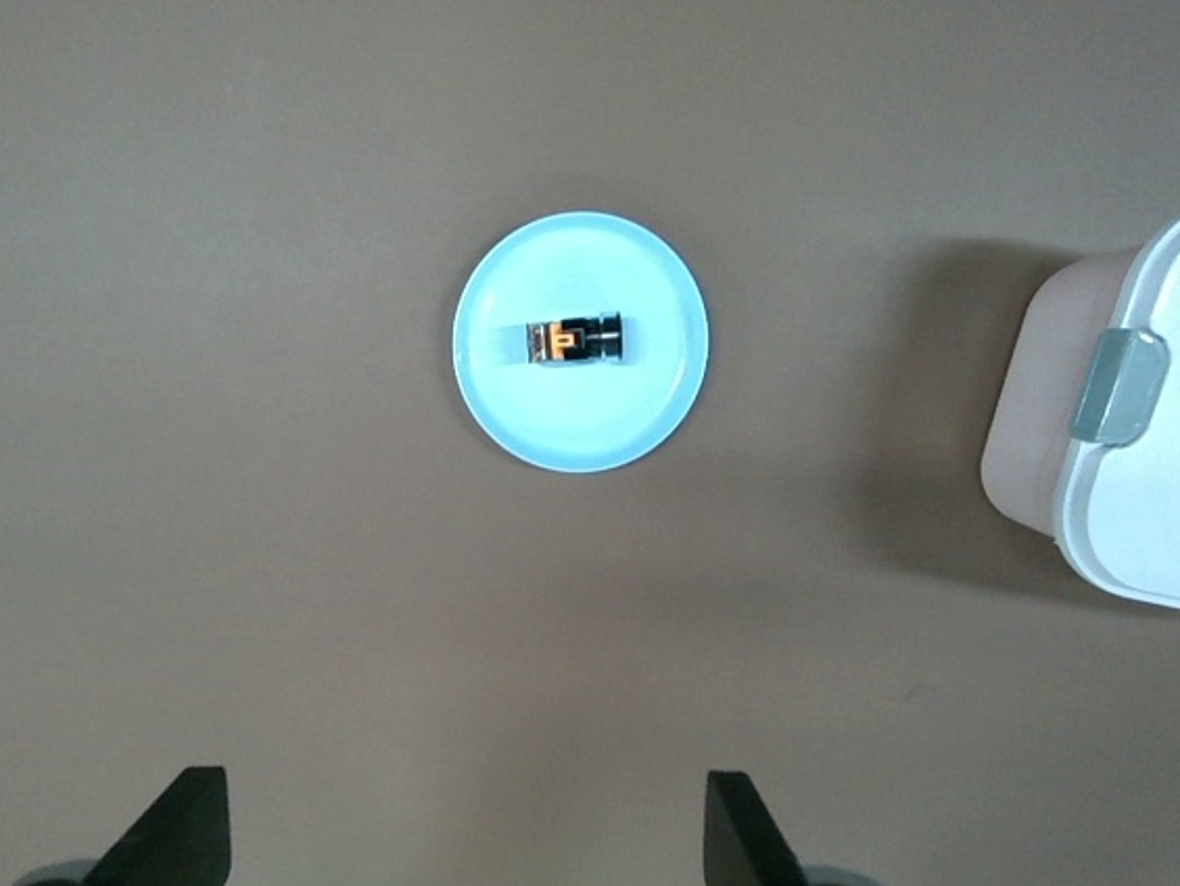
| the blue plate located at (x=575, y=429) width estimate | 18.7 cm |
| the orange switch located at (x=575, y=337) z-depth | 57.3 cm |
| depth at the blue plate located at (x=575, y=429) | 61.1 cm |
